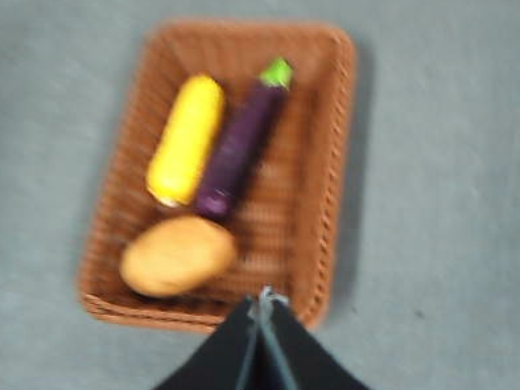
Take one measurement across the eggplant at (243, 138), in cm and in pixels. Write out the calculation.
Real size: about 3.6 cm
Opposite edges: (226, 130), (262, 147)
Size in the image = sqrt((262 - 226)^2 + (147 - 130)^2) = 40 px
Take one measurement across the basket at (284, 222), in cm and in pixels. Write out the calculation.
Real size: about 19.9 cm
Opposite edges: (111, 161), (341, 187)
Size in the image = sqrt((341 - 111)^2 + (187 - 161)^2) = 231 px
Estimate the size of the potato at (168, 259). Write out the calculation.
Real size: about 8.7 cm
Opposite edges: (125, 281), (226, 231)
Size in the image = sqrt((226 - 125)^2 + (281 - 231)^2) = 113 px
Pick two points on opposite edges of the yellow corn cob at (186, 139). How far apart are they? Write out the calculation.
Real size: about 4.5 cm
Opposite edges: (164, 131), (210, 149)
Size in the image = sqrt((210 - 164)^2 + (149 - 131)^2) = 49 px
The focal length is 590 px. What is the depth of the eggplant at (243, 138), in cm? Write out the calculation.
Distance = focal length * real size / size in the image = 590 * 3.6 / 40 = 53.1 cm
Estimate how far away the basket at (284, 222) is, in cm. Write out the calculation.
Distance = focal length * real size / size in the image = 590 * 19.9 / 231 = 50.8 cm
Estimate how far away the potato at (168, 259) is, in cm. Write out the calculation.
Distance = focal length * real size / size in the image = 590 * 8.7 / 113 = 45.4 cm
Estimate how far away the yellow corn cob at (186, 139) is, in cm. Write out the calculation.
Distance = focal length * real size / size in the image = 590 * 4.5 / 49 = 54.2 cm
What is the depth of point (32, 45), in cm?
65.8
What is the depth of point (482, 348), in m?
0.48
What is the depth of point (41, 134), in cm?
60.3
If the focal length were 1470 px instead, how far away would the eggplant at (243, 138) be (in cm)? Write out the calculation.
Distance = focal length * real size / size in the image = 1470 * 3.6 / 40 = 132.3 cm
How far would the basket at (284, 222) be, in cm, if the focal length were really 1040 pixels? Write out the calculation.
Distance = focal length * real size / size in the image = 1040 * 19.9 / 231 = 89.6 cm
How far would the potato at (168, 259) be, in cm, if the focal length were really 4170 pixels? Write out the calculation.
Distance = focal length * real size / size in the image = 4170 * 8.7 / 113 = 321.1 cm
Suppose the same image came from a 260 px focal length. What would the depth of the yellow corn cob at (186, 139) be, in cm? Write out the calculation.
Distance = focal length * real size / size in the image = 260 * 4.5 / 49 = 23.9 cm
